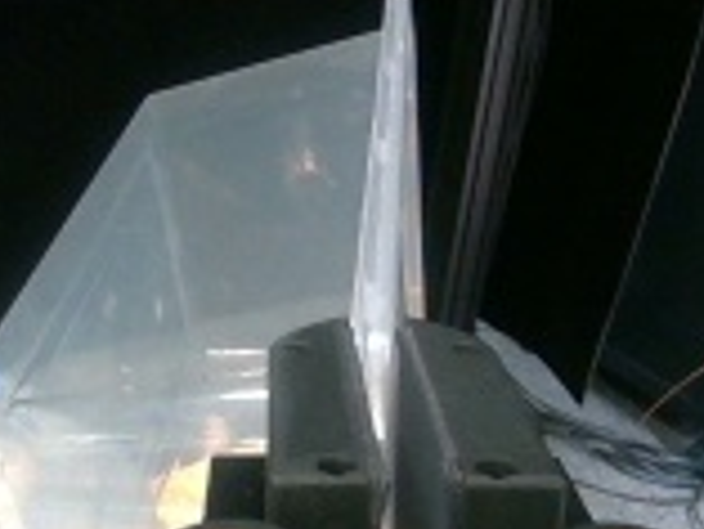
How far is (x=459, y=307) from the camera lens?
164.6cm

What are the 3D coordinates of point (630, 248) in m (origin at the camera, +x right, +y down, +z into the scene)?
(0.413, -0.019, 1.507)

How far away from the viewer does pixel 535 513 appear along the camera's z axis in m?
0.077

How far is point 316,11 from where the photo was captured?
1.416m

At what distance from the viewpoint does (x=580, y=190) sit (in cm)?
152.9

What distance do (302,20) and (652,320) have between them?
2.499 feet

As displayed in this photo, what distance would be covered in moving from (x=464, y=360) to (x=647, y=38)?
1.372m

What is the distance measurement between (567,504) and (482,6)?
141.2cm

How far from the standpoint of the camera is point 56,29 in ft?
3.963

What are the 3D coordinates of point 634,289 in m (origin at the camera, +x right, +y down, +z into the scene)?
(0.467, 0.046, 1.669)

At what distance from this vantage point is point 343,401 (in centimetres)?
9.2

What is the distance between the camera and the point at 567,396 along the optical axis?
1748 mm

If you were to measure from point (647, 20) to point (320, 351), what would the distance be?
136.4cm

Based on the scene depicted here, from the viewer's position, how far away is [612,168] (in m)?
1.475

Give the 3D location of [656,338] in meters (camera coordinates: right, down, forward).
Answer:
(0.505, 0.128, 1.666)

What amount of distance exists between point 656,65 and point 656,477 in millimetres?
713

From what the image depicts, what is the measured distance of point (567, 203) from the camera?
61.19 inches
